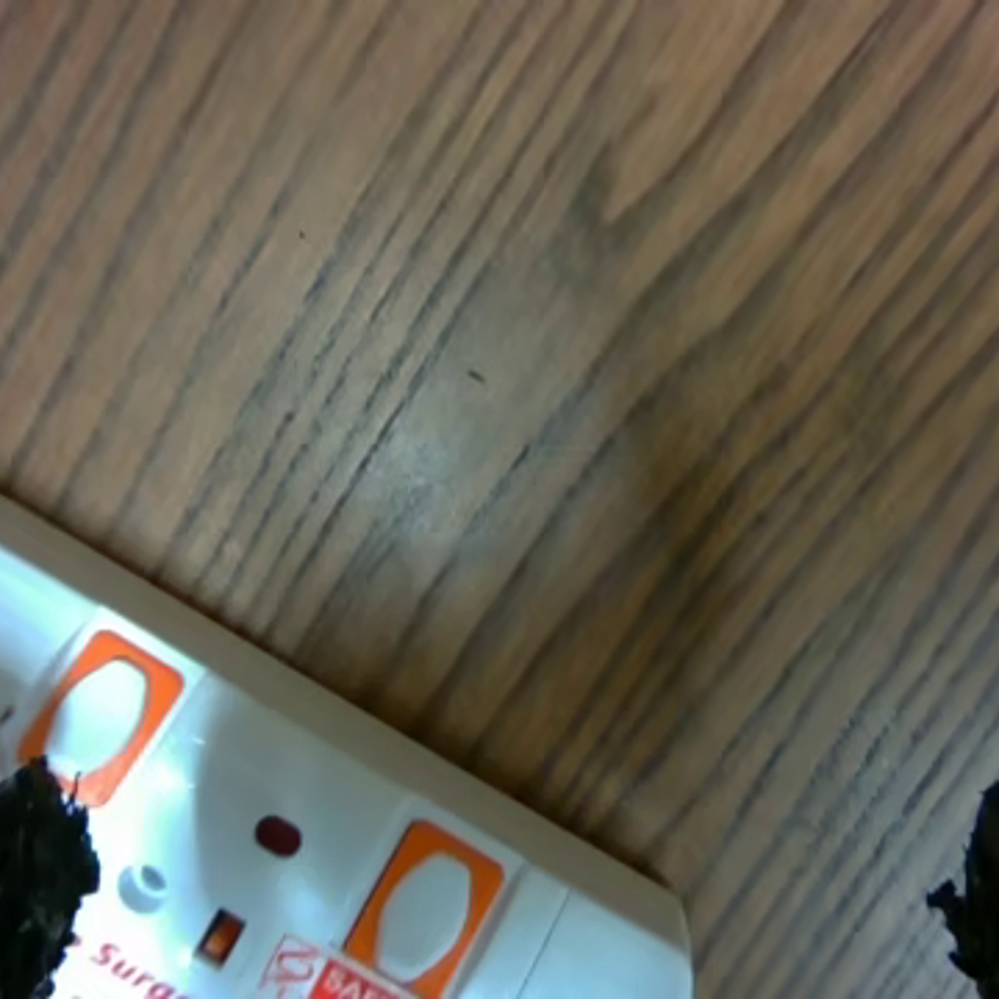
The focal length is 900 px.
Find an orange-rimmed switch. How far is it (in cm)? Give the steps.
Location: (428, 903)
Edges: (379, 883), (473, 937)
Size in pixels = √((473 − 379)² + (937 − 883)²) = 108 px
Actual size ≈ 1.5 cm
Depth = focal length × actual size / size in pixels = 900 × 1.5 / 108 = 12.5 cm
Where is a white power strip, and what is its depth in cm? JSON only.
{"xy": [326, 872], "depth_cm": 12.7}
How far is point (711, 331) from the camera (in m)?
0.142
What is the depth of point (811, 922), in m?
0.146
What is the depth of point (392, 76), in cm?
14.4
